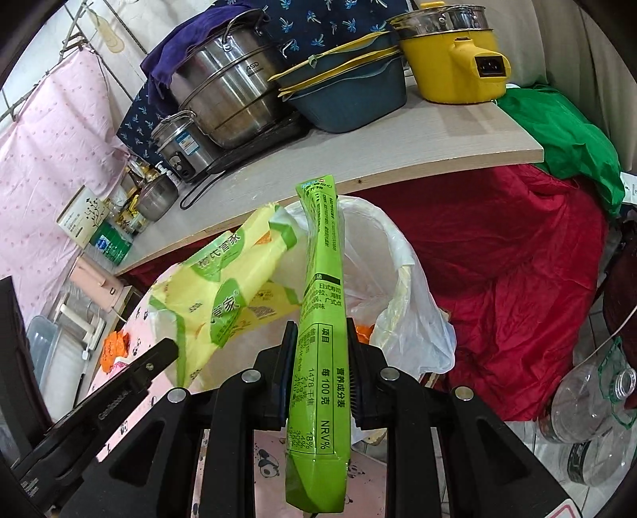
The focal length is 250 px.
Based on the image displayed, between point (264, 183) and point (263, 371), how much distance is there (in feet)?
1.148

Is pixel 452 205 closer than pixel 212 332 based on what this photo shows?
No

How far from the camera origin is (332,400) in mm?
70

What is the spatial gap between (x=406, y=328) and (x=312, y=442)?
4.54 inches

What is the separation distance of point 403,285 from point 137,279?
991 mm

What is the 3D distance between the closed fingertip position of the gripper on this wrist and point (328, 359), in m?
0.049

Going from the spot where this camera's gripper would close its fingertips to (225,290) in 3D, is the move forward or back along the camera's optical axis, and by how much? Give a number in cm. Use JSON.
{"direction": "forward", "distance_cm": 2.7}

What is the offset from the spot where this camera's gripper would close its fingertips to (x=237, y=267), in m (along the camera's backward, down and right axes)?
(-0.033, -0.037, -0.057)

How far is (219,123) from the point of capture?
45.7 cm

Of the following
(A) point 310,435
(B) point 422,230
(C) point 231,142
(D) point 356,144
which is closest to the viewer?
(A) point 310,435

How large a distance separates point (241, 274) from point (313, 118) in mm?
348

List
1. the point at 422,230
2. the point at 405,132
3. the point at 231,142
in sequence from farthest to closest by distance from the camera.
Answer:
1. the point at 231,142
2. the point at 422,230
3. the point at 405,132

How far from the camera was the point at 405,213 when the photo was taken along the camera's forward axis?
15.97 inches

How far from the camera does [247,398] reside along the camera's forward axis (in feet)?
0.224

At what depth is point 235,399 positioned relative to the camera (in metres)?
0.066

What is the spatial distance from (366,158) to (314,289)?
0.235 meters

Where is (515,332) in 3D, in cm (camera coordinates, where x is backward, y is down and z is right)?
(-46.6, 16.3, 49.5)

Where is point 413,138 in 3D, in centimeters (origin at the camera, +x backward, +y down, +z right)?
(-26.1, -16.2, 11.5)

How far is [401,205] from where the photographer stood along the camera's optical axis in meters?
0.395

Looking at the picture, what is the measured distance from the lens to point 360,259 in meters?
0.315

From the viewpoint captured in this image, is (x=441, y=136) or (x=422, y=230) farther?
(x=422, y=230)

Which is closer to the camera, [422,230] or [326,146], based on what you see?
[326,146]

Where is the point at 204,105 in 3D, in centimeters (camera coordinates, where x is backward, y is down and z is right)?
(-41.0, -35.4, -25.3)

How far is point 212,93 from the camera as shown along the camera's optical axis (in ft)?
1.272

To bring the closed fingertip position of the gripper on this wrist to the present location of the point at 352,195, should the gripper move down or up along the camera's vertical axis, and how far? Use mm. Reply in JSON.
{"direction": "up", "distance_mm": 122}

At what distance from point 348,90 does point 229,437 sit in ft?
1.286

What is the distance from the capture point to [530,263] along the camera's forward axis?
1.297 feet
